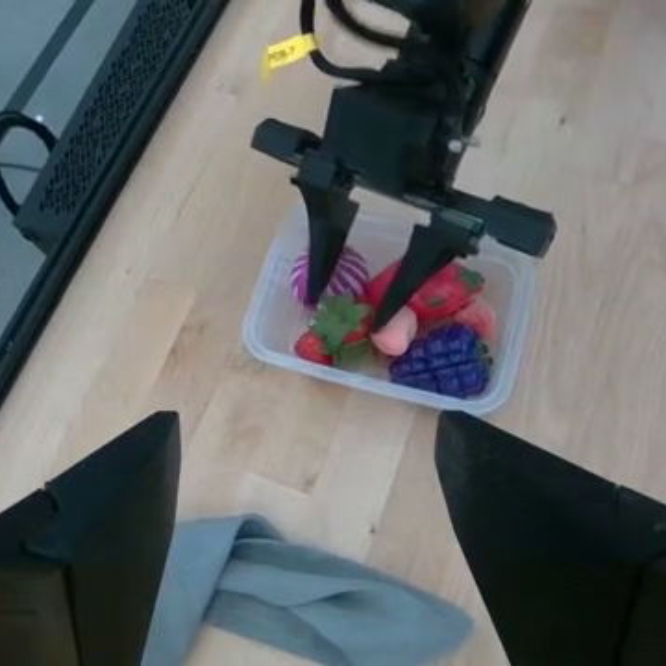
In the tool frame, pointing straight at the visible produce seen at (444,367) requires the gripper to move down.
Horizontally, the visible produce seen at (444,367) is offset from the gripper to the right.
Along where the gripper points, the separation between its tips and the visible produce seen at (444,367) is 245 millimeters.
